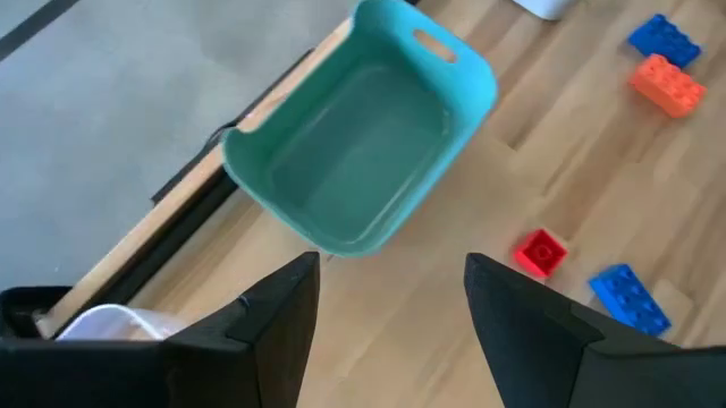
**Rotate the picture so its right edge becomes the top. Is the orange brick at (659, 79) now above or below the red block at (540, 253)?**
above

**Put a dot at the midpoint of the orange brick at (659, 79) and the red block at (540, 253): is the red block at (540, 253) to the dot's left or right?**
left

**If the photo were a map with north at the top, would the red block at (540, 253) be south of the orange brick at (659, 79)?**
yes

